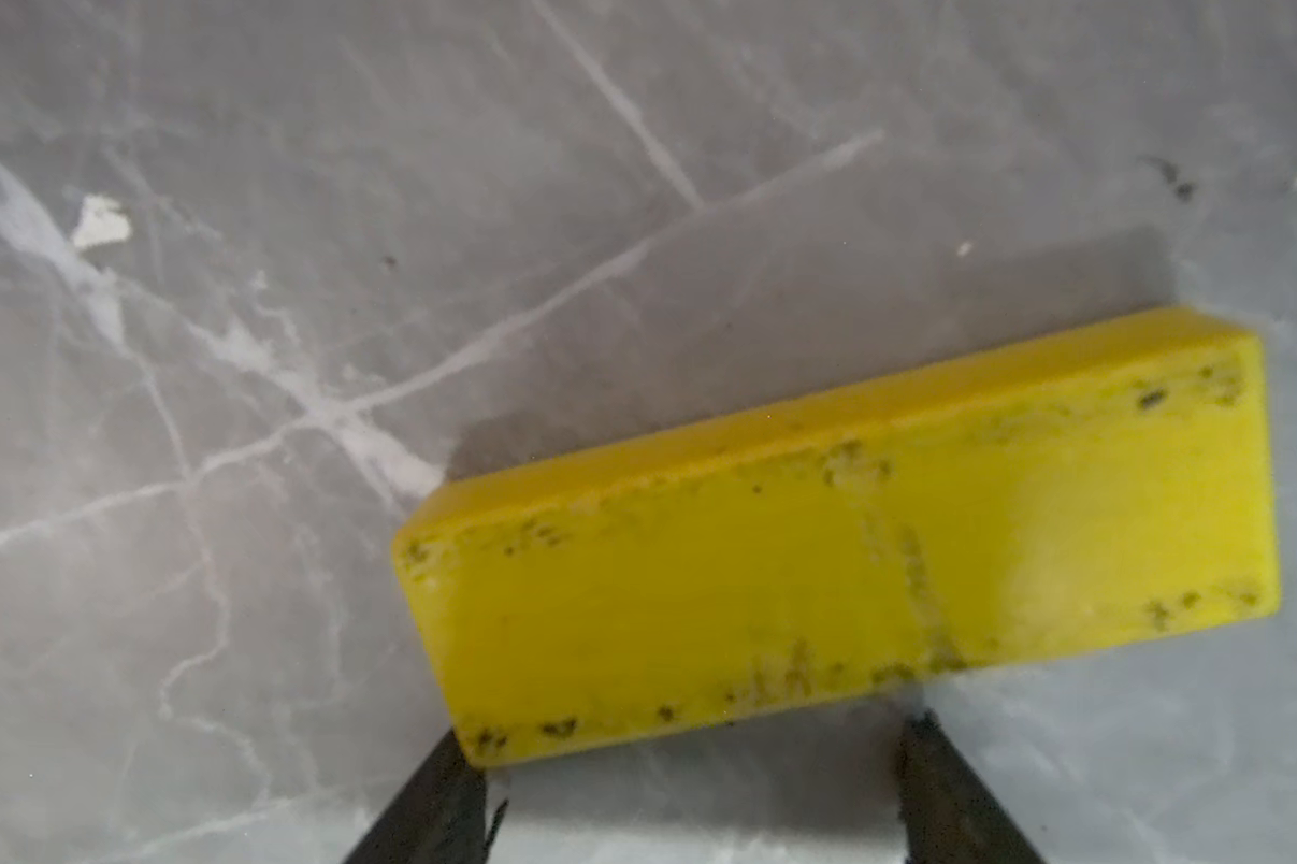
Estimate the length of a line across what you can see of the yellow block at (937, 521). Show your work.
True size: about 8.7 cm
Edge pixels: (422, 635), (1267, 449)
Apparent size = sqrt((1267 - 422)^2 + (635 - 449)^2) = 865 px
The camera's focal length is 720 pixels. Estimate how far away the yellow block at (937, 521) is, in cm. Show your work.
Distance = focal length * true size / apparent size = 720 * 8.7 / 865 = 7.2 cm
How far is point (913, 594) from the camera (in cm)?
7.5
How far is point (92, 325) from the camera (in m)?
0.09
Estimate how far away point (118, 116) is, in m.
0.09
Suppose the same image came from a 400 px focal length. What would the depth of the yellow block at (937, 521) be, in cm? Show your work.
Distance = focal length * true size / apparent size = 400 * 8.7 / 865 = 4.0 cm
